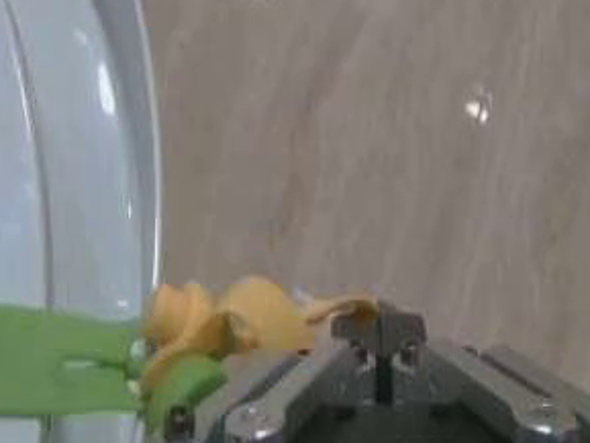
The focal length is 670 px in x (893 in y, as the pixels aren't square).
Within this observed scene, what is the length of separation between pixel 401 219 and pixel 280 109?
0.11m

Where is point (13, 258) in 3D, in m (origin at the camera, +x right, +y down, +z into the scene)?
(-0.070, 0.006, 0.173)

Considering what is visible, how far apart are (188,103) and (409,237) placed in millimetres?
182

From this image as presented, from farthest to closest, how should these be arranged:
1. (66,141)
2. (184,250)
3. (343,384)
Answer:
(184,250)
(66,141)
(343,384)

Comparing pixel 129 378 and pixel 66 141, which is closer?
pixel 129 378

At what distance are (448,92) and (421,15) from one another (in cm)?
5.1

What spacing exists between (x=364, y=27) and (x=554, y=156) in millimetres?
169

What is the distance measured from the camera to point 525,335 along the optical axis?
0.50 metres

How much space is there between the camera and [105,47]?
216mm

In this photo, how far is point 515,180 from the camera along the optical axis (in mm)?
506

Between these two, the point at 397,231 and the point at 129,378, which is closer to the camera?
the point at 129,378

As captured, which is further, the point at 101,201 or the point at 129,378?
the point at 101,201

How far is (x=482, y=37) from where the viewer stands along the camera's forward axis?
0.51 meters

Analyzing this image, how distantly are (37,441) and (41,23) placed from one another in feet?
0.34

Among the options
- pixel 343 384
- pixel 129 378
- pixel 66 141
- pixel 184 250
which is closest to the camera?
pixel 343 384

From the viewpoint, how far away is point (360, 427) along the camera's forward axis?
0.455 ft

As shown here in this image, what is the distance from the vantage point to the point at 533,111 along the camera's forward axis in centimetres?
51.0

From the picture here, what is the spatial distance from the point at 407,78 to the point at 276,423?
407 millimetres

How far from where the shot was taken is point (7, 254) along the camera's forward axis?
0.571 feet

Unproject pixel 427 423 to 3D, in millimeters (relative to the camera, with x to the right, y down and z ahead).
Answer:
(28, 31, 139)

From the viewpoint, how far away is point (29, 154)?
0.614 feet

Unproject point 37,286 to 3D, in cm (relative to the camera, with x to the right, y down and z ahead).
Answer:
(-6.3, 1.2, 17.2)

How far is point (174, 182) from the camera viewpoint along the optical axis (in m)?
0.50
